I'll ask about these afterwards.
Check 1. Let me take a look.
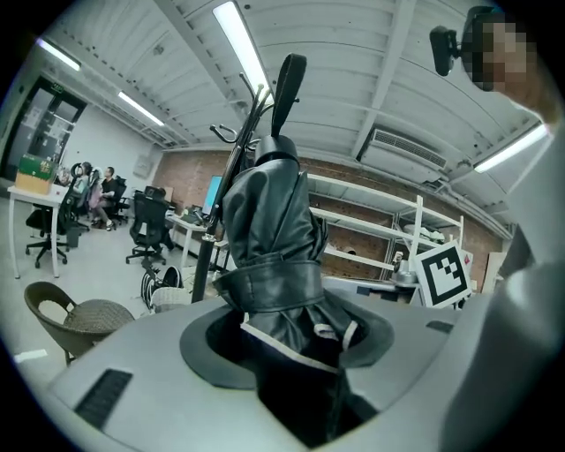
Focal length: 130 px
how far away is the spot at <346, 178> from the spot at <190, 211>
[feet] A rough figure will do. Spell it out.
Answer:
ten feet
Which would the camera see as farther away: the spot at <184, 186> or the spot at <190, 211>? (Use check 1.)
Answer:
the spot at <184, 186>
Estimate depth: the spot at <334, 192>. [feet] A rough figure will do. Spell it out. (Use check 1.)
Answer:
six feet
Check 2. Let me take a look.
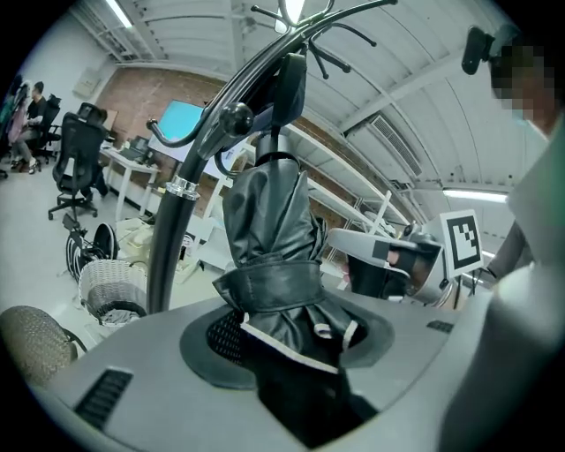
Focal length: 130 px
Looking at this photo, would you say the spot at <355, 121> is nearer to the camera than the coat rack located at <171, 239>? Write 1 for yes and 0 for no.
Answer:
0
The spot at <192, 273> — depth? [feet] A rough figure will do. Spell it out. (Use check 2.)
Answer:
four feet
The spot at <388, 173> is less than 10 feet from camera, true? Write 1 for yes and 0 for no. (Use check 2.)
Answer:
1
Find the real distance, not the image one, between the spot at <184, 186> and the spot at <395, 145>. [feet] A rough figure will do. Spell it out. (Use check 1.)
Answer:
fourteen feet
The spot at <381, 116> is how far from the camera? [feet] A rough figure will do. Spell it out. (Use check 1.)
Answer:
four feet
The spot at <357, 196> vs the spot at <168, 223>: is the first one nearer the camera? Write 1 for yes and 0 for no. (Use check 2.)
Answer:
0
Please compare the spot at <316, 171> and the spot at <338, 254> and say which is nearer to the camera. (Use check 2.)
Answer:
the spot at <316, 171>
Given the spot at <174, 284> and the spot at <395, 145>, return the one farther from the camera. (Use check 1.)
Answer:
the spot at <395, 145>
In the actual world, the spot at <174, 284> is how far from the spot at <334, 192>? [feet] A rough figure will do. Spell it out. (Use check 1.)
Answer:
eight feet
